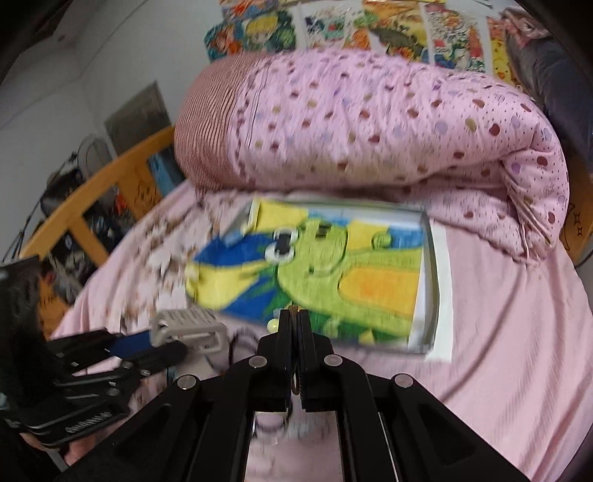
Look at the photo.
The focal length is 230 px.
[INFO] depth reading for the spot at pixel (234, 154): 45.3 cm
[INFO] distance from camera to the spot at pixel (382, 324): 26.1 cm
[INFO] the spot at pixel (436, 266) depth: 26.1 cm
[INFO] the spot at pixel (116, 127) observed depth: 129.1 cm
[INFO] camera range to the spot at pixel (166, 99): 104.4 cm
[INFO] the spot at pixel (249, 130) distance from viewpoint: 41.5 cm
[INFO] the spot at pixel (166, 99) / the spot at pixel (234, 154) distance: 121.7 cm
[INFO] the spot at pixel (257, 141) distance to camera: 41.2 cm
